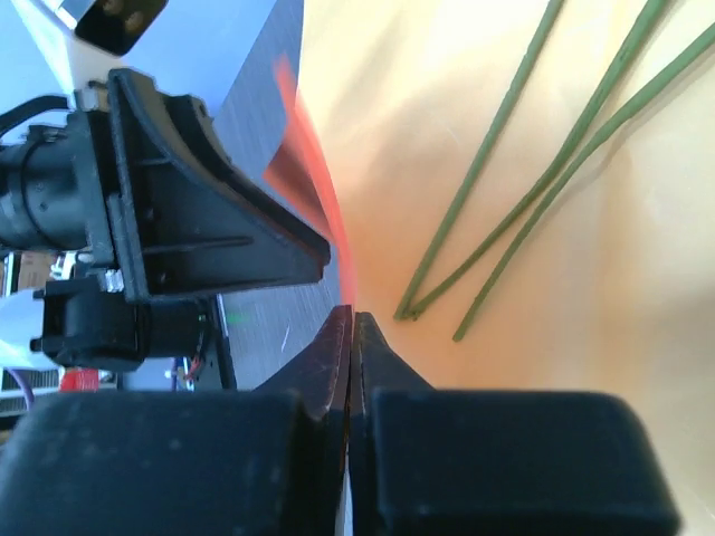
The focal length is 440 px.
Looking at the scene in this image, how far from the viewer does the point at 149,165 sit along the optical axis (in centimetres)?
19.7

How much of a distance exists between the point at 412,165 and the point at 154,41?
41.3 centimetres

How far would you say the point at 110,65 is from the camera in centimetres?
21.0

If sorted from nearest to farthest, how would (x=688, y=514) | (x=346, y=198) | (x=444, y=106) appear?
(x=688, y=514) → (x=444, y=106) → (x=346, y=198)

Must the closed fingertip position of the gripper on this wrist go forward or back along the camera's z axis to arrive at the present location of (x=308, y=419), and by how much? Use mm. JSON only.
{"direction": "back", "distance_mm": 108}

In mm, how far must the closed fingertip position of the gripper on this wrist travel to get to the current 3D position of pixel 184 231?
103

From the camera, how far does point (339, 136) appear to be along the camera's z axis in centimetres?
33.3

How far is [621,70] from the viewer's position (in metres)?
0.180

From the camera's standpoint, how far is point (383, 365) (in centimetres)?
9.3

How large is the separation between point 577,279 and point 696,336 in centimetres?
4.7

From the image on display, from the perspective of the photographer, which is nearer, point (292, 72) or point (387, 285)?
point (387, 285)

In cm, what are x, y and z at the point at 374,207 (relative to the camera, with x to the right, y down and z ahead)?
(1.0, -4.0, 29.4)

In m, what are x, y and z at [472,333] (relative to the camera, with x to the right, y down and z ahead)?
(0.058, 0.034, 0.226)

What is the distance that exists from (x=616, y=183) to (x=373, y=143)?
16.3 centimetres

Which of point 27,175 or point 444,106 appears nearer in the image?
point 27,175

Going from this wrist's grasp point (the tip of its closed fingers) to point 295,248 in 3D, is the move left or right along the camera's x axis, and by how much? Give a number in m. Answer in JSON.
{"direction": "left", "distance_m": 0.028}

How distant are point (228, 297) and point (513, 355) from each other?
1.091 feet

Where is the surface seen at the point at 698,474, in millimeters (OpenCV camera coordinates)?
(118, 72, 150)

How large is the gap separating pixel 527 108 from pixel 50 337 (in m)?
0.401

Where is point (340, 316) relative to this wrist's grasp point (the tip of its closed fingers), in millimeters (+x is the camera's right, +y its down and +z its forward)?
(-3, -3, -16)

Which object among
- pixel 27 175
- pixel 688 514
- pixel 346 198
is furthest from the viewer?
pixel 346 198

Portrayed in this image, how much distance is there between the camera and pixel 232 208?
0.205 m

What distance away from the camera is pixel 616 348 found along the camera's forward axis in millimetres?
173

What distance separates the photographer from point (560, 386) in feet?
0.620

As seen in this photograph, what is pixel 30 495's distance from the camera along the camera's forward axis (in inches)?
1.15

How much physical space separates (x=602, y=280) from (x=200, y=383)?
0.421 metres

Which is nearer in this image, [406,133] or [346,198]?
[406,133]
